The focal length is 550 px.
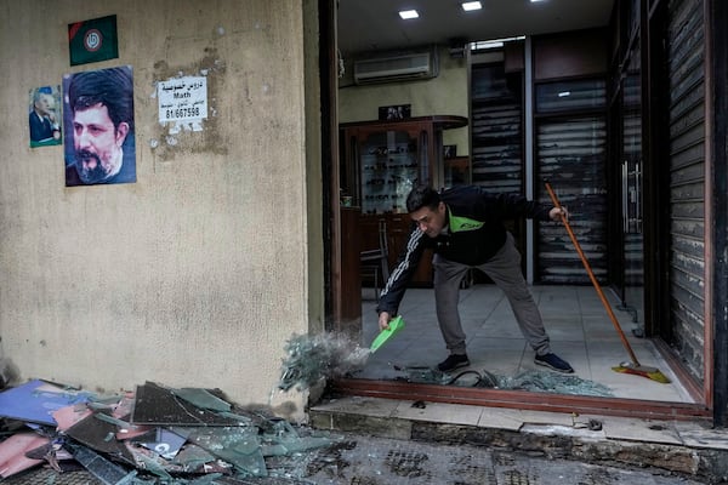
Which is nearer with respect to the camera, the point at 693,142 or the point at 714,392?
the point at 714,392

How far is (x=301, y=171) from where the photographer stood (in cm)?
326

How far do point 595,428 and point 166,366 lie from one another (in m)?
2.63

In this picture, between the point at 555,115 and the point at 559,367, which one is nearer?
the point at 559,367

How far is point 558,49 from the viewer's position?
8.77 m

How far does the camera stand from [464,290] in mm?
8570

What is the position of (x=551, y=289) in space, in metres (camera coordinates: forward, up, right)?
(8.54, -0.73, 2.93)

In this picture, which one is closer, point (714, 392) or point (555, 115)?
point (714, 392)

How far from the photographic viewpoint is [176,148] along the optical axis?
11.7 feet

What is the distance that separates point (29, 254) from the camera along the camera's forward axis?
404cm

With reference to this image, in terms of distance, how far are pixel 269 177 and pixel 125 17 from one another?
1.55m

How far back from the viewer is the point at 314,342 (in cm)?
331

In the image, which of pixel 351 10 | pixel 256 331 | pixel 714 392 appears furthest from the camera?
pixel 351 10

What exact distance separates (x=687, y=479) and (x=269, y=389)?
2.25 metres

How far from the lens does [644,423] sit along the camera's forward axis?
2.82m

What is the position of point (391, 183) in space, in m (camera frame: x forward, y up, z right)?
(9.02, 0.97, 0.45)

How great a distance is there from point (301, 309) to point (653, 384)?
222 cm

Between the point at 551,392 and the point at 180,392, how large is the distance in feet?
7.53

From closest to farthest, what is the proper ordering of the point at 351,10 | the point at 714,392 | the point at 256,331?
the point at 714,392
the point at 256,331
the point at 351,10

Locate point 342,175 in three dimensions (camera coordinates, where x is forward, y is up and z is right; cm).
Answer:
(901, 111, -35)

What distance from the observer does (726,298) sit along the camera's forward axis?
105 inches

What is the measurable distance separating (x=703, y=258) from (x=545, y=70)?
6.43 metres

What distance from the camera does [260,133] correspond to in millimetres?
3354
